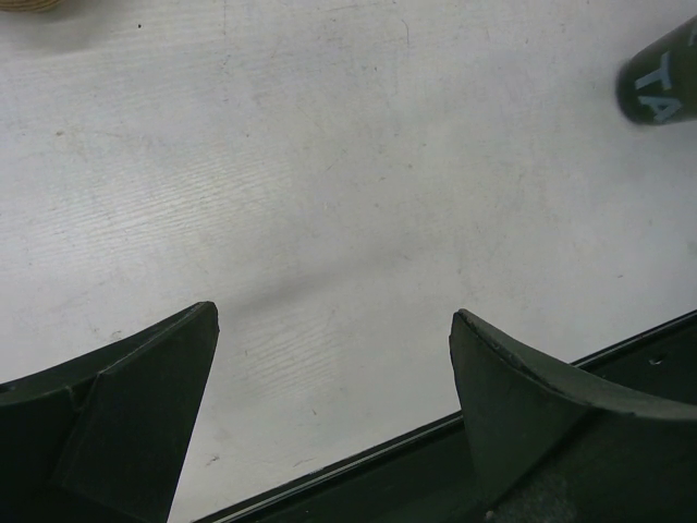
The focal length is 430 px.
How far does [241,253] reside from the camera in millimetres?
290

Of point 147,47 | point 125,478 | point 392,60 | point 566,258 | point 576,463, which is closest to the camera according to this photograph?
point 576,463

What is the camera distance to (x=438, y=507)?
0.331m

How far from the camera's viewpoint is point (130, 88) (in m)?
0.269

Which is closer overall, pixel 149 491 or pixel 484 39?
pixel 149 491

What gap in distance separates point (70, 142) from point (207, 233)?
98mm

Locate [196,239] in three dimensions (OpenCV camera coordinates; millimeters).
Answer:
(-99, -18, 282)

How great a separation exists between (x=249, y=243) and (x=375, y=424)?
161 millimetres

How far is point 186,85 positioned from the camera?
0.277 meters

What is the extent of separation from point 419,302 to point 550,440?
25.0cm

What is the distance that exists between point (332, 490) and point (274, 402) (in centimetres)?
8.1

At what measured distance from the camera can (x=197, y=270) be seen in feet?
0.928

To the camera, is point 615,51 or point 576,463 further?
point 615,51

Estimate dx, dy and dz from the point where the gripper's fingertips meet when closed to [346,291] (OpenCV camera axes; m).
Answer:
(0.005, 0.001, 0.160)

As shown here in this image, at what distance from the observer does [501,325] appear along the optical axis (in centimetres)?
34.2

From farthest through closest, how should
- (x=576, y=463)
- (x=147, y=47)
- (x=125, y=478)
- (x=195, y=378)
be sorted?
(x=147, y=47) → (x=195, y=378) → (x=125, y=478) → (x=576, y=463)

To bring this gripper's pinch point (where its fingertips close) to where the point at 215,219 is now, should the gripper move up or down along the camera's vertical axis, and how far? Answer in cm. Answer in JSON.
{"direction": "up", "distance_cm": 4.8}

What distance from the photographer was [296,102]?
296 mm

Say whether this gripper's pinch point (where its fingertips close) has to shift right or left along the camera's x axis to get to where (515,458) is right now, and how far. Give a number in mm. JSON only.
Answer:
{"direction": "right", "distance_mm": 41}

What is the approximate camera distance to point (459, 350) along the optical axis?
0.135 m

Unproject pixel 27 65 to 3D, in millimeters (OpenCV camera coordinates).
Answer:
(-191, -120, 255)

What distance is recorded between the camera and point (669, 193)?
14.96 inches

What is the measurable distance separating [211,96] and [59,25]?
9.6cm

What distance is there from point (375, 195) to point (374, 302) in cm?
7.8

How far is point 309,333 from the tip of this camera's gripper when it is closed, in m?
0.158

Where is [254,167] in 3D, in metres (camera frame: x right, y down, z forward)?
(-0.062, -0.067, 0.290)

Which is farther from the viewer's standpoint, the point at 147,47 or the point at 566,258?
the point at 566,258
